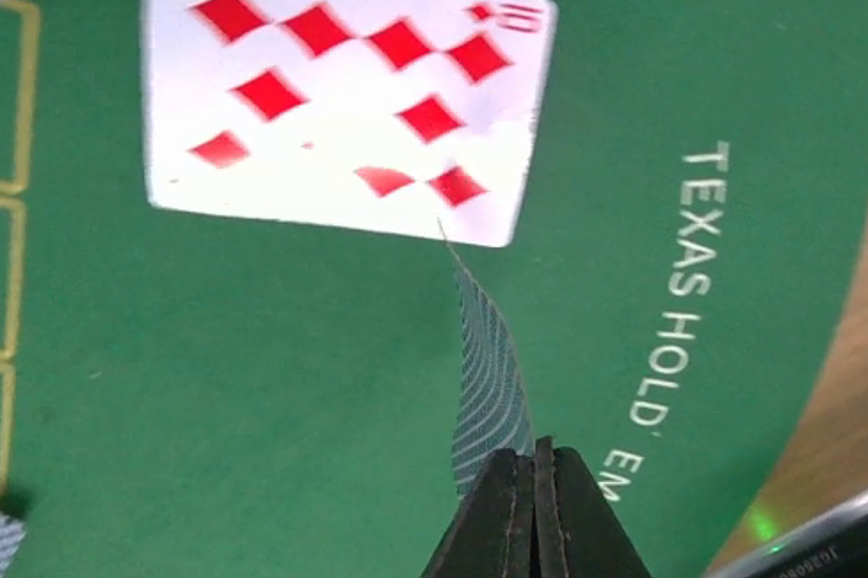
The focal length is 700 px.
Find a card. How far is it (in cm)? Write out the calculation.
Position in the image: (328, 91)
Opposite edges: (145, 62), (534, 130)
Span in the image = sqrt((534 - 145)**2 + (130 - 62)**2) = 395 px
Actual span ~ 8.8 cm
Depth = focal length * actual span / span in the image = 700 * 8.8 / 395 = 15.6 cm
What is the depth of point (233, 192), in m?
0.164
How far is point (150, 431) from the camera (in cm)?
18.8
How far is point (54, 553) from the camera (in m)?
0.199
